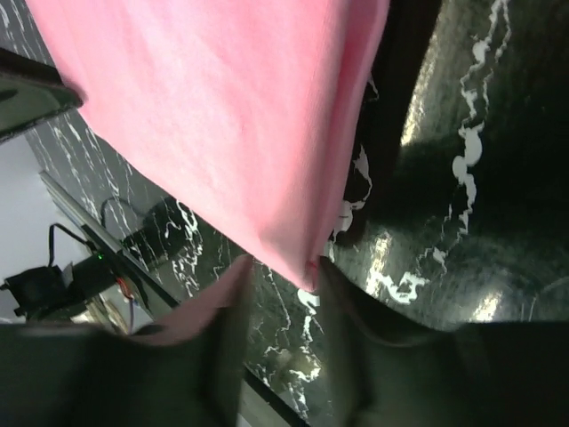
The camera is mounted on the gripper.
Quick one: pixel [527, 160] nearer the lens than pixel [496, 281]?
Yes.
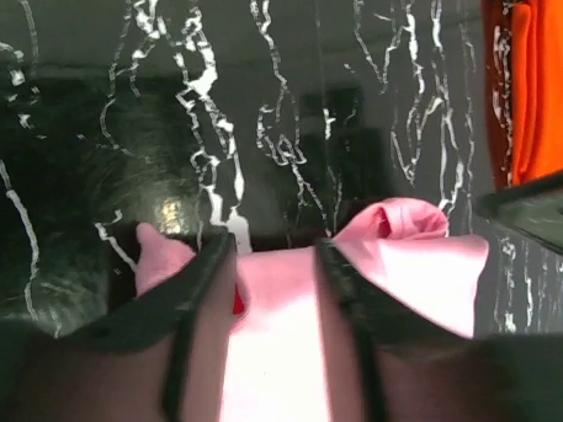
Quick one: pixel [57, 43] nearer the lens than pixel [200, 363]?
No.
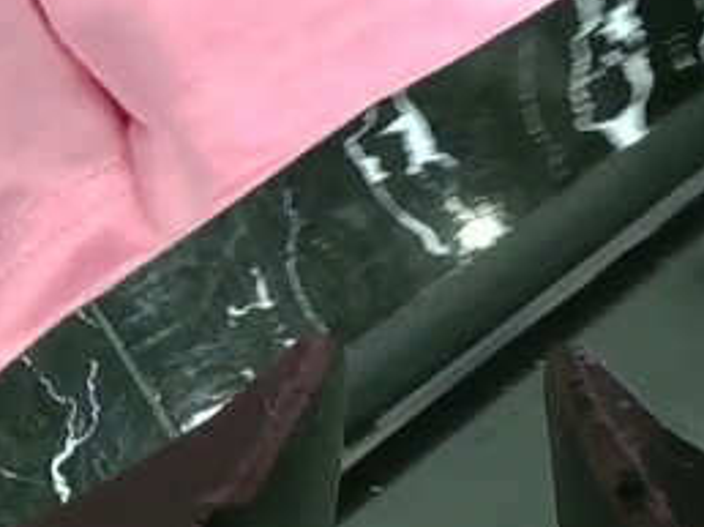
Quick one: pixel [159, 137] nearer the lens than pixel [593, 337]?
Yes.
